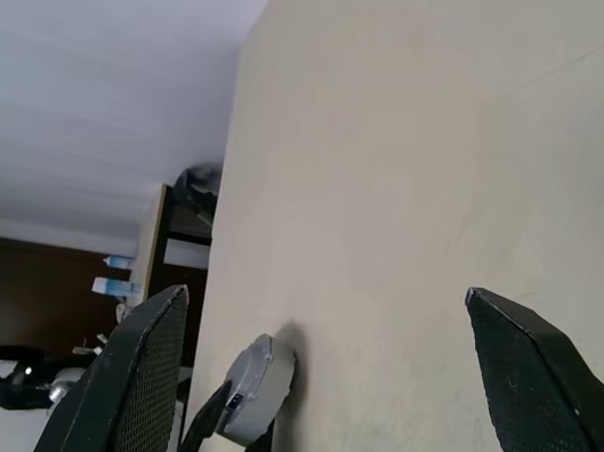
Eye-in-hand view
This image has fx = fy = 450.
Range to the spot at (457,437)?
=> 8.0 inches
How far is the spot at (558,342) away from the spot at (147,328)?
=> 2.8 inches
Need depth of the spot at (343,161) from the camera.
=> 14.2 inches
